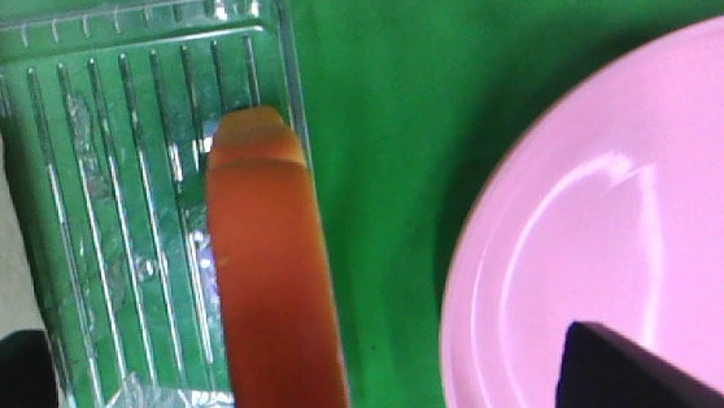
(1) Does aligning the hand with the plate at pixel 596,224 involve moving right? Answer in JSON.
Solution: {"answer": true}
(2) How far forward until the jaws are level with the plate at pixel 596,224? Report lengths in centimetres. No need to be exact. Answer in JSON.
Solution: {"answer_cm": 11}
